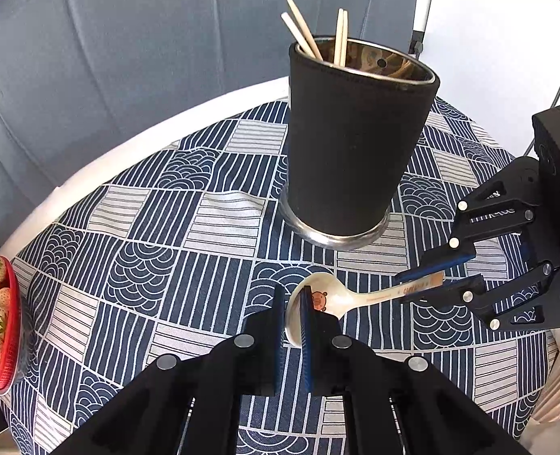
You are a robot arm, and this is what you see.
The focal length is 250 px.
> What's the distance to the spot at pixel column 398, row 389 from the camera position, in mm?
~60 mm
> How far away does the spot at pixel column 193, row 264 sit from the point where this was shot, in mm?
~222 mm
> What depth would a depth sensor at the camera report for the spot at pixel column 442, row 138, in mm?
~340 mm
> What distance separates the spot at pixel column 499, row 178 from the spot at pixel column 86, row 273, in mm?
~396 mm
